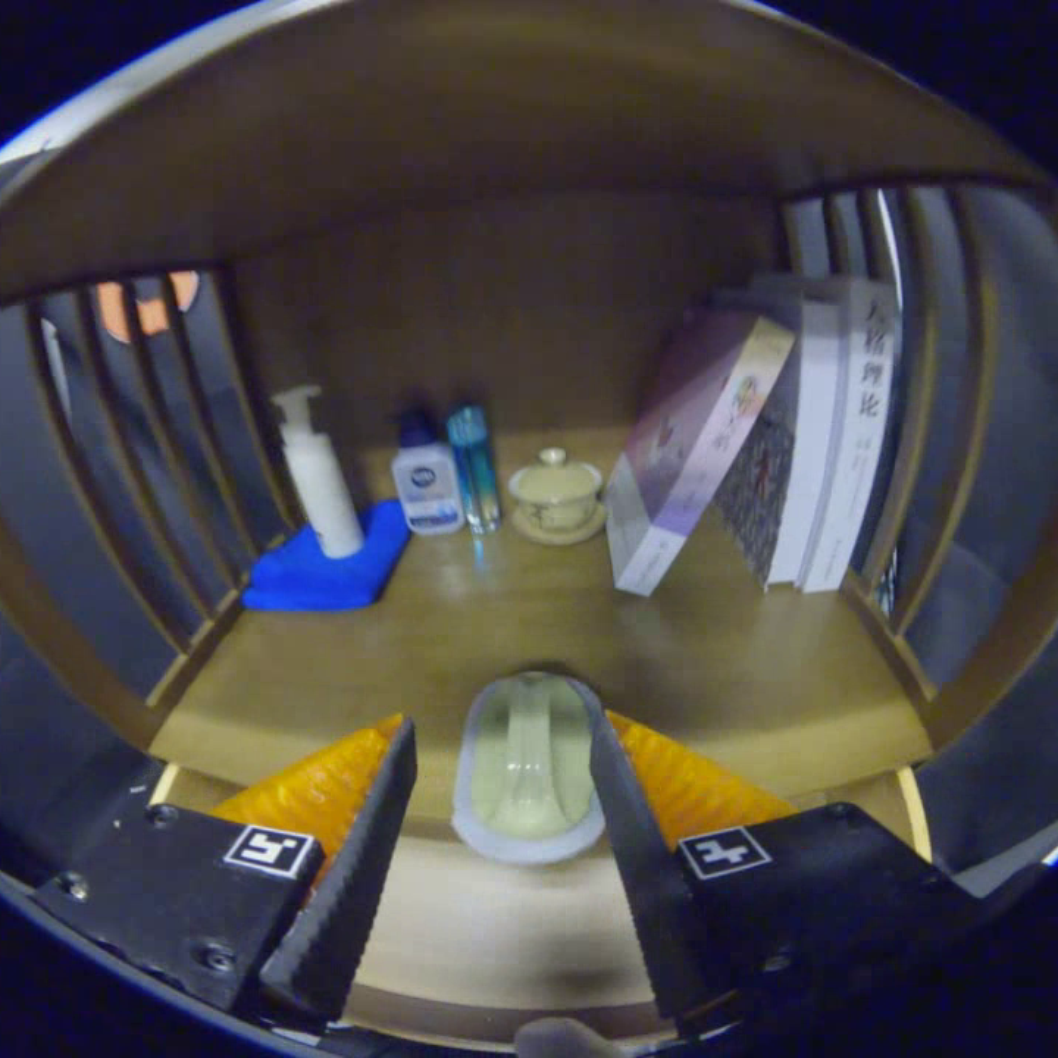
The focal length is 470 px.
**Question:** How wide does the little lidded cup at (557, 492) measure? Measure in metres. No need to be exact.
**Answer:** 0.08 metres.

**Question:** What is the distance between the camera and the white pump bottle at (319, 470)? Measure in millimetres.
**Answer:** 390 millimetres.

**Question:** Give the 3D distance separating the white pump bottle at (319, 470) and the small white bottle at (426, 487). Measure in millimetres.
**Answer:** 103 millimetres.

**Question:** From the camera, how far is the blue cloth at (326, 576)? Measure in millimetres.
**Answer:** 386 millimetres.

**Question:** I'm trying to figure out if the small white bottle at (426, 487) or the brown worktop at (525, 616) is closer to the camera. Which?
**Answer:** The brown worktop.

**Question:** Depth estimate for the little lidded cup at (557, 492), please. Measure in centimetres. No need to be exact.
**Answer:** 39 centimetres.

